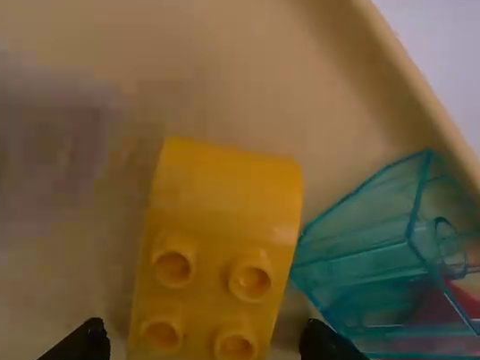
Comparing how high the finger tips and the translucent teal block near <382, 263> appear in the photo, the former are lower.
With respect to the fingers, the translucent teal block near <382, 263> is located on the right.
